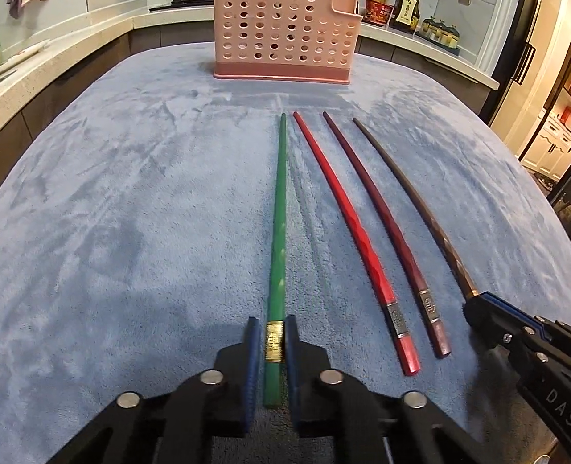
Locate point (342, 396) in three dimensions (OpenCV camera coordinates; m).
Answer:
(0.017, 0.046, 0.067)

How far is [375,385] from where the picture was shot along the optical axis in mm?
109

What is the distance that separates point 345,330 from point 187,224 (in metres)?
0.106

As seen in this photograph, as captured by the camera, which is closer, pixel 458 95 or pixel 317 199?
pixel 317 199

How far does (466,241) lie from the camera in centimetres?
17.5

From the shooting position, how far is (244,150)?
0.668ft

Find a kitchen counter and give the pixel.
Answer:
(48, 79)

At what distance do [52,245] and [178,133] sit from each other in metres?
0.138

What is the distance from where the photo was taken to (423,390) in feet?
0.353

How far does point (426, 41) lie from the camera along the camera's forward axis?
88.6 cm

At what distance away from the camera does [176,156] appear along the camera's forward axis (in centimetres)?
19.3

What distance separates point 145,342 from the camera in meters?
0.108

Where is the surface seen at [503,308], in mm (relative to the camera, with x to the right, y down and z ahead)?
(132, 42, 121)

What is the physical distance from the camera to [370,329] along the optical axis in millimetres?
127

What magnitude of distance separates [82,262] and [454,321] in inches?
8.77

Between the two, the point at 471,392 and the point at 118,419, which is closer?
the point at 118,419

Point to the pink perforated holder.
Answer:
(283, 30)

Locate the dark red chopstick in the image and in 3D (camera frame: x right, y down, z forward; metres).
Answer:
[394, 231], at (0.069, -0.001, 0.166)

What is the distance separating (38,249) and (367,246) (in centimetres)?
21.2

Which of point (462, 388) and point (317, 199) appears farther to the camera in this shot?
point (317, 199)

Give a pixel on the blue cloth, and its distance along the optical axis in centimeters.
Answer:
(91, 232), 14.2 centimeters

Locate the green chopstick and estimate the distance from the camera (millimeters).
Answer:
(277,213), 166 millimeters
